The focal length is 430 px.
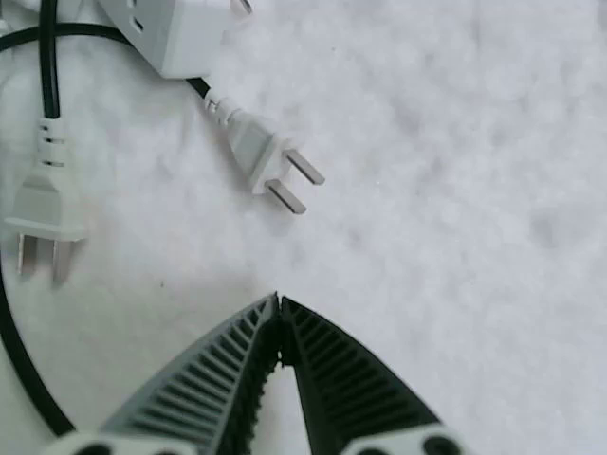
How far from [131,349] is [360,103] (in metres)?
0.11

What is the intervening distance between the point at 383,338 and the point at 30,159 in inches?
5.13

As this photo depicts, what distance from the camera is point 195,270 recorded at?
0.14 metres

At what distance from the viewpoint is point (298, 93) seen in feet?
0.47

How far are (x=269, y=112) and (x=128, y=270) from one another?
6.9cm

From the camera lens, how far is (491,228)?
5.36 inches

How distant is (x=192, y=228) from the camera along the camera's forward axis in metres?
0.14

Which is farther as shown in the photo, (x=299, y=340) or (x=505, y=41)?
(x=505, y=41)

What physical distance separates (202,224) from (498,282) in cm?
9.5

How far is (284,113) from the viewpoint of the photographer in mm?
143

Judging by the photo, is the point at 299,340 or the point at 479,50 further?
the point at 479,50

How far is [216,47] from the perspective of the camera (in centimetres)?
13.3

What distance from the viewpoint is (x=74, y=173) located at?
0.14m

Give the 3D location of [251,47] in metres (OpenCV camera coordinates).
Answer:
(-0.014, -0.059, 0.146)

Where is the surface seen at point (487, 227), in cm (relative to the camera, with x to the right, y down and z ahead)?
(6.1, 0.1, 13.6)

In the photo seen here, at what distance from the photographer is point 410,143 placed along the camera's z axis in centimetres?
14.1

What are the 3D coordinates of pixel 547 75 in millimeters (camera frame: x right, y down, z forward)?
(83, -48, 141)

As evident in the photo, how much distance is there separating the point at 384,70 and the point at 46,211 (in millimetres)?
116

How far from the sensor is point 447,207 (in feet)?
0.45

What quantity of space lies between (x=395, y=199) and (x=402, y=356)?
0.162 ft
